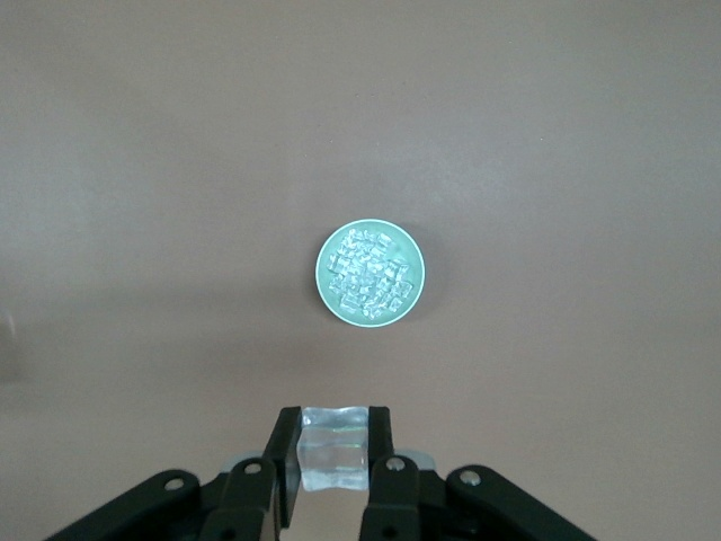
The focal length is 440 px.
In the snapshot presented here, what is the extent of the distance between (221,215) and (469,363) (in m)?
0.396

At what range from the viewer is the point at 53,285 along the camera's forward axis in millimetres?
598

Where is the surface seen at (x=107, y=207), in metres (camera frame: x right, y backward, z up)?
(-0.346, -0.586, 0.087)

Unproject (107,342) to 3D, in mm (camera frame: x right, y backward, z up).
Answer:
(-359, -607, -98)

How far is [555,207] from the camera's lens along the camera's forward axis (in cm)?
58.4

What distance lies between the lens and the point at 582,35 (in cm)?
56.0

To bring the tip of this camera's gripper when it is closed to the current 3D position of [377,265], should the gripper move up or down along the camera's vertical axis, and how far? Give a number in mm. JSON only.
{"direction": "up", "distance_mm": 69}

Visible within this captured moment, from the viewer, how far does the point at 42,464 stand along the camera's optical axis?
62.8 centimetres

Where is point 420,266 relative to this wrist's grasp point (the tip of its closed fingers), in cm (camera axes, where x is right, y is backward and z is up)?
(8.4, -39.3, 6.7)

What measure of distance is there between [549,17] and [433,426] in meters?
0.570

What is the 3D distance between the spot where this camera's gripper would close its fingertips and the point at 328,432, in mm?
22

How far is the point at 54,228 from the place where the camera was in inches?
23.18

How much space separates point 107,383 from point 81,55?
1.457 ft

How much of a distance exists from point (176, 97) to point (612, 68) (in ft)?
1.878

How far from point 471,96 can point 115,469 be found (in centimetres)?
72.4

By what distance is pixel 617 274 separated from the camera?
59.4cm

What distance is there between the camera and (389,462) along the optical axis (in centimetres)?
11.7

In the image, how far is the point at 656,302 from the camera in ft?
1.962

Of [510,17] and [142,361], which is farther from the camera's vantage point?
[142,361]

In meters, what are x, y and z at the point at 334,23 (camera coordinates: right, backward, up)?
(-0.038, -0.559, 0.322)

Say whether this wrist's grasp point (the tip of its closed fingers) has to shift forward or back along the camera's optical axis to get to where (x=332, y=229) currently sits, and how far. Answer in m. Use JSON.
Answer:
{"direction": "forward", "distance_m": 0.425}

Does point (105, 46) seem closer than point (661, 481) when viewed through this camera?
Yes

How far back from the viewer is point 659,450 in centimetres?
62.2

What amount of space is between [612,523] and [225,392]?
59.6 cm
